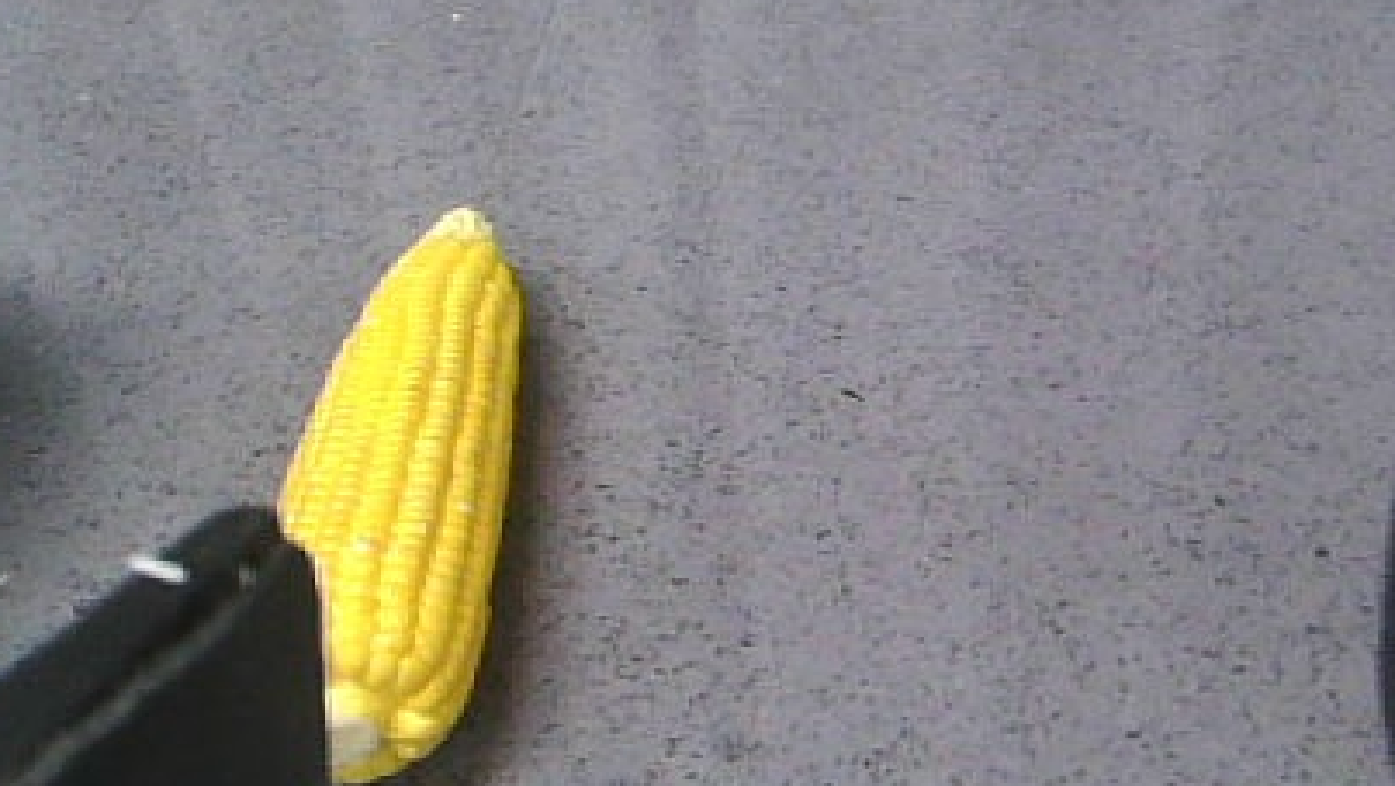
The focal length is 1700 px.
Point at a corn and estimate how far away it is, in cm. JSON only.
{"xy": [399, 476], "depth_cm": 37.0}
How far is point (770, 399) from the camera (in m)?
0.458
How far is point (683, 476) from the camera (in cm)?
43.4
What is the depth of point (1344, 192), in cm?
53.4
